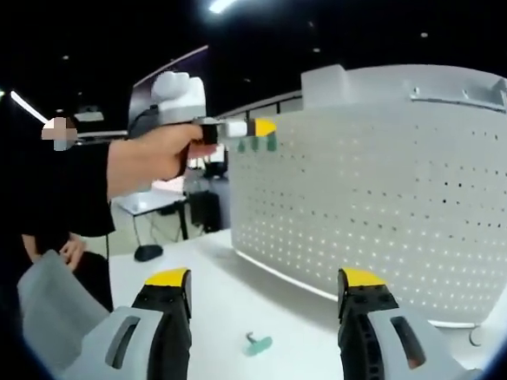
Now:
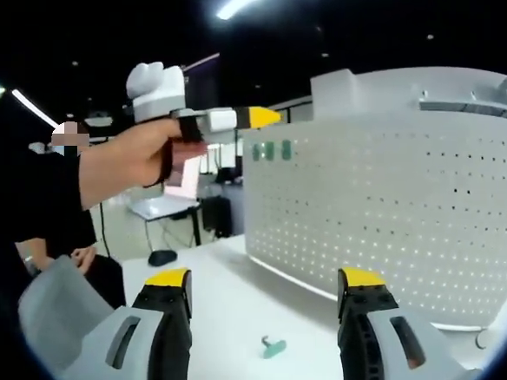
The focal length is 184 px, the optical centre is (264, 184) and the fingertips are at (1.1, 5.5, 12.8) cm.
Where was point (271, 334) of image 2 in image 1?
[256, 330]
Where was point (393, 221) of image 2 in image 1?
[381, 214]
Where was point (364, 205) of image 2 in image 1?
[351, 197]
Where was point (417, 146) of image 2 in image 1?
[408, 137]
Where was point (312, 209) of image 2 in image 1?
[297, 202]
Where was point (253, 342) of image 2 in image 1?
[238, 338]
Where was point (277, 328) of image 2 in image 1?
[263, 324]
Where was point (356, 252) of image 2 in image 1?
[343, 246]
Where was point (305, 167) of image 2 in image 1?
[290, 158]
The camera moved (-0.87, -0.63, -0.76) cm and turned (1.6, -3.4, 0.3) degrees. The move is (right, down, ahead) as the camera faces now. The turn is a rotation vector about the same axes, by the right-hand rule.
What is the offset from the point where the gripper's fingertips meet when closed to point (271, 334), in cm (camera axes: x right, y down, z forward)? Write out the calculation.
Match in image 1: (256, 330)
Lens distortion: too large to triangulate
Depth ≈ 24.0 cm
Right of the camera ≈ 1.3 cm
Down from the camera ≈ 25.9 cm
Offset = (right, down, depth) − fingertips = (1.3, 25.9, 24.0) − (1.1, 5.5, 12.8) = (0.2, 20.4, 11.2) cm
Between the fingers? no
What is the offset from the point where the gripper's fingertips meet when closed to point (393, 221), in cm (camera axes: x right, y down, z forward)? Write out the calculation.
Match in image 1: (381, 214)
Lens distortion: too large to triangulate
Depth ≈ 23.6 cm
Right of the camera ≈ 20.6 cm
Down from the camera ≈ 5.9 cm
Offset = (right, down, depth) − fingertips = (20.6, 5.9, 23.6) − (1.1, 5.5, 12.8) = (19.5, 0.4, 10.8) cm
Between the fingers? no
